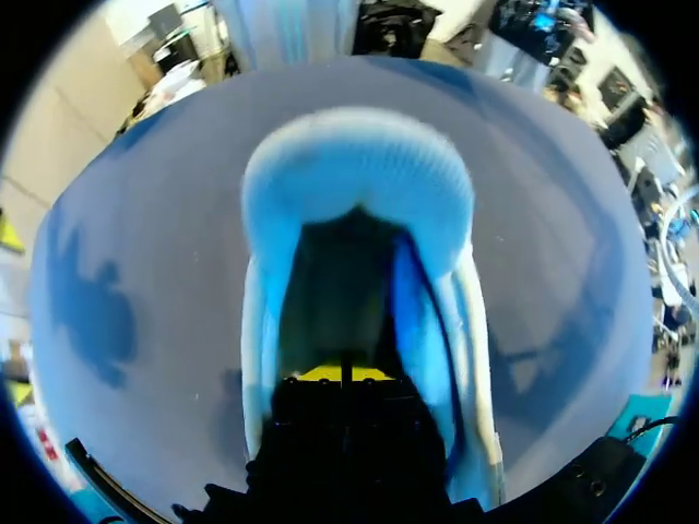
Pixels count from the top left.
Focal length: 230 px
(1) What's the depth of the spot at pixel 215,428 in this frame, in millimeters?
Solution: About 120 mm from the camera.
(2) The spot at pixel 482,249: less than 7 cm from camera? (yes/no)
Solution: No
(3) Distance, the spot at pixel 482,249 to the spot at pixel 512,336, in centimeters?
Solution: Somewhere around 7.4 cm.
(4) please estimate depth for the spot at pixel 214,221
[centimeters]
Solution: It's roughly 15.4 cm from the lens.
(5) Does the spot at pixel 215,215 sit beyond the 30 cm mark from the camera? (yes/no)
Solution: No
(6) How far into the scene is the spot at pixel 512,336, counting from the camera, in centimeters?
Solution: Approximately 14.0 cm.
